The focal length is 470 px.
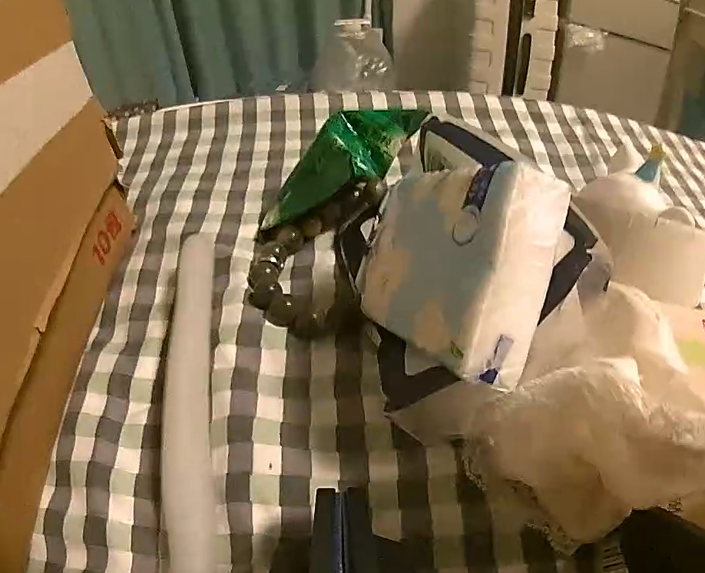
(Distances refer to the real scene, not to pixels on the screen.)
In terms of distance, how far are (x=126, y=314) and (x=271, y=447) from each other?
9.8 centimetres

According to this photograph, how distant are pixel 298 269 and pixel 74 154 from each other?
11.0cm

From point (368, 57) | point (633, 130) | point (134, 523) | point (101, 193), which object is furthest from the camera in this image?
point (368, 57)

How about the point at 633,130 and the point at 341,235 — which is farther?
the point at 633,130

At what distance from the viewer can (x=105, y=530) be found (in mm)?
127

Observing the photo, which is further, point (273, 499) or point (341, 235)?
point (341, 235)

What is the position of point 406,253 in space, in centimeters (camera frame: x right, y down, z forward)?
(1.6, -1.0, 13.8)

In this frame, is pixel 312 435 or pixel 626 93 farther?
pixel 626 93

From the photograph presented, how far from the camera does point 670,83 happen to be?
58.13 inches

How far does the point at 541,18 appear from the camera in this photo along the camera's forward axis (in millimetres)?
1188

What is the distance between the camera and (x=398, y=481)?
0.454 ft

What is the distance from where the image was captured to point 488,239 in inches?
4.16

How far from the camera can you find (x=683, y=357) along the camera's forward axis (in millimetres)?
119

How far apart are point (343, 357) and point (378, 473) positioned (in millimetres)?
47

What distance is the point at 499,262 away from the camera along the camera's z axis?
10.3cm

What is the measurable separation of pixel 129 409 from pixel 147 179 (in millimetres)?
163

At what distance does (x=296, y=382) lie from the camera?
6.57 inches

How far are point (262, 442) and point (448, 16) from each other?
6.057 feet

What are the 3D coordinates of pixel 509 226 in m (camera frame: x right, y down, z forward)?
(0.035, -0.014, 0.103)

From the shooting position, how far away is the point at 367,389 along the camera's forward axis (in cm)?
16.3

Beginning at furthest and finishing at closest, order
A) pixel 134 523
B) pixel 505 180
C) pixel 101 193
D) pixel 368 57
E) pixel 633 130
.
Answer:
pixel 368 57 > pixel 633 130 > pixel 101 193 > pixel 134 523 > pixel 505 180

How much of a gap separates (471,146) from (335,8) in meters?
1.82

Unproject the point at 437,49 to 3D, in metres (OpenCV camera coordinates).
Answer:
(0.331, -0.945, 1.677)
